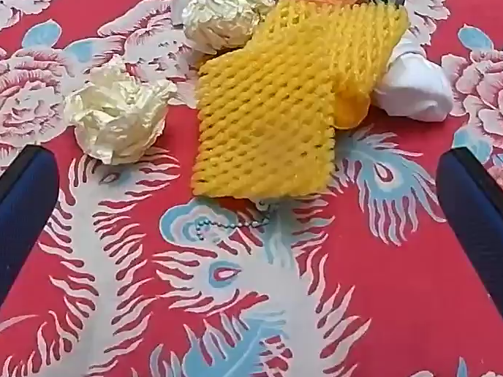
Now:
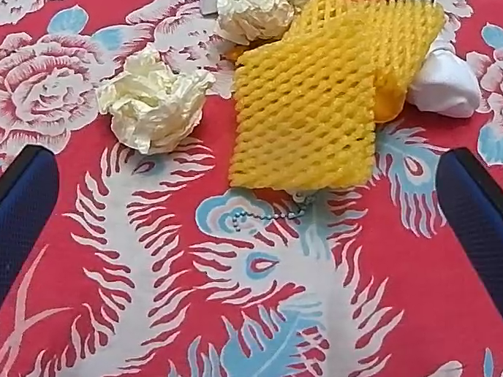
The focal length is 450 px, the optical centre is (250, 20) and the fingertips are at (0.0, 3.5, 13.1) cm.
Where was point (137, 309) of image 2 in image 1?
[100, 317]
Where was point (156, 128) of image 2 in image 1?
[118, 138]
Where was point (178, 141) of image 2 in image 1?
[142, 151]
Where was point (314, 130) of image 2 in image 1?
[273, 138]
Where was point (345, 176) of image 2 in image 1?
[303, 184]
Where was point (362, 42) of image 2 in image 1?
[320, 47]
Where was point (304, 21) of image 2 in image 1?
[267, 29]
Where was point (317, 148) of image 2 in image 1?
[276, 156]
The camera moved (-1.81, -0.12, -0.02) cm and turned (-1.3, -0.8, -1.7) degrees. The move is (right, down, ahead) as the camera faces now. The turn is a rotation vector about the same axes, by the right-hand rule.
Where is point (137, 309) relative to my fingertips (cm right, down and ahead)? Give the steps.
Same point in image 1: (100, 317)
Lens distortion: too large to triangulate
Estimated depth: about 16.5 cm
Right of the camera: about -5.0 cm
Down from the camera: about 12.8 cm
From the fingertips = (right, down, depth) - fingertips = (-5.0, 12.8, 16.5) - (0.0, 3.5, 13.1) = (-5.0, 9.3, 3.4) cm
Between the fingers? no
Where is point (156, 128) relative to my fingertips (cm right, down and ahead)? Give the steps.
Same point in image 1: (118, 138)
Lens distortion: too large to triangulate
Estimated depth: about 21.6 cm
Right of the camera: about -4.7 cm
Down from the camera: about 5.4 cm
From the fingertips = (right, down, depth) - fingertips = (-4.7, 5.4, 21.6) - (0.0, 3.5, 13.1) = (-4.7, 1.9, 8.5) cm
Between the fingers? no
